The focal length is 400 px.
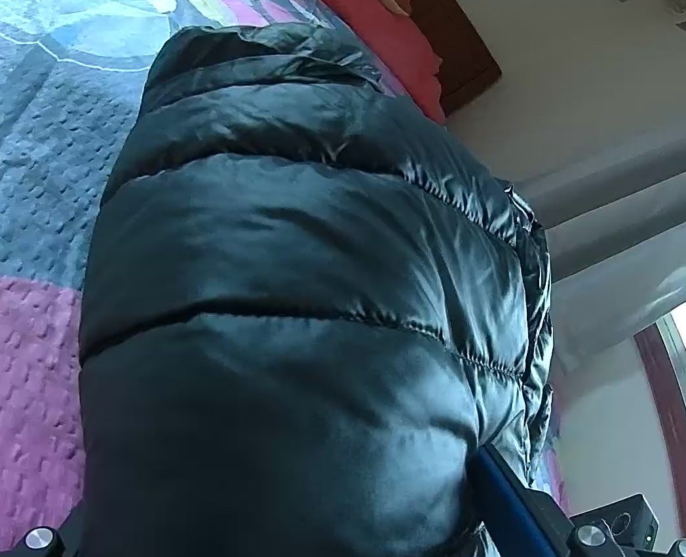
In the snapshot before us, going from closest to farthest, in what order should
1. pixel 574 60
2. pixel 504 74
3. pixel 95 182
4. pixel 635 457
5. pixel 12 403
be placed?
pixel 12 403 → pixel 95 182 → pixel 635 457 → pixel 574 60 → pixel 504 74

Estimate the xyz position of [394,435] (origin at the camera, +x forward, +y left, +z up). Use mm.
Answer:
(75, -11, -31)

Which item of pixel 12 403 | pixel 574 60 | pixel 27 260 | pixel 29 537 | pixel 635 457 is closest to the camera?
pixel 29 537

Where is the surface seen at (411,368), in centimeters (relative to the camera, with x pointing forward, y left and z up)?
(8.3, -1.5, -1.9)

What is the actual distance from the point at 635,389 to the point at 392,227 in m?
0.937

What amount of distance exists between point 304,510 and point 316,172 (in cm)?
7.3

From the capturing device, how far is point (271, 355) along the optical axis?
7.0 centimetres

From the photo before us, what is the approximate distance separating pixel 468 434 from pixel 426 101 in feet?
4.204

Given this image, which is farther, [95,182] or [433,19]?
[433,19]

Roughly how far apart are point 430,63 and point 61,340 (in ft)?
4.808

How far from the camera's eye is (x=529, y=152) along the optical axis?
1.210 metres

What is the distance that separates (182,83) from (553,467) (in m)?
0.836

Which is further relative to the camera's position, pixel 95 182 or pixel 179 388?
pixel 95 182

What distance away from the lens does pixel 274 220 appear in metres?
0.083

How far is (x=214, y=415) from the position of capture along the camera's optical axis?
0.061m

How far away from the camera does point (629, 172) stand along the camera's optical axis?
83.1cm

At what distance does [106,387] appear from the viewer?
6.7 cm

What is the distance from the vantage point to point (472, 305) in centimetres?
10.6

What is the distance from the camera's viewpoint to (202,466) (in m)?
0.058

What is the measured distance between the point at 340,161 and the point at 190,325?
0.055 metres

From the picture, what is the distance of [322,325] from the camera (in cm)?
7.7

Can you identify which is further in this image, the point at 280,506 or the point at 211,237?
the point at 211,237

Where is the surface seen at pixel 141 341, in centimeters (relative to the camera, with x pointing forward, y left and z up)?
(6.8, 3.8, -1.1)
